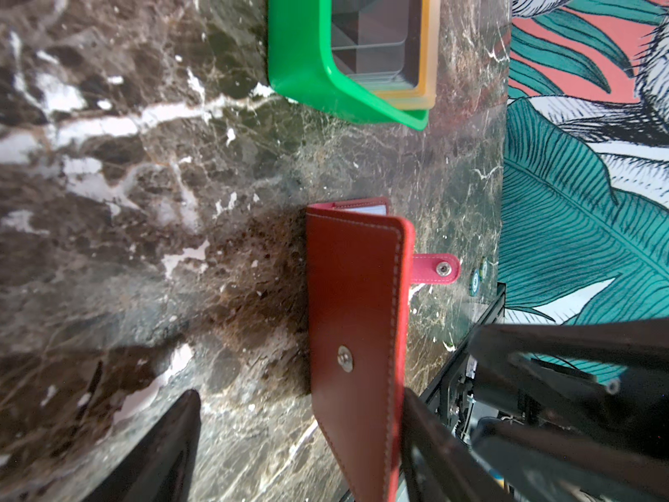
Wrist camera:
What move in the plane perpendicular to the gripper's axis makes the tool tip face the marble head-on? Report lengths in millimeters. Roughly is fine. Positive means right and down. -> -56, -66
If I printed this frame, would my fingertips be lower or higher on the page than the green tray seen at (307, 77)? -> lower
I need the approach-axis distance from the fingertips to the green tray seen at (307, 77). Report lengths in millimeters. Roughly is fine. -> 62
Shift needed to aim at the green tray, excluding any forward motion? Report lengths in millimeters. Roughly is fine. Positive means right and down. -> 7, -92
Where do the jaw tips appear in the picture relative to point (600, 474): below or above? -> above
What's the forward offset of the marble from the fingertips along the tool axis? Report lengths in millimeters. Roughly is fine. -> 29
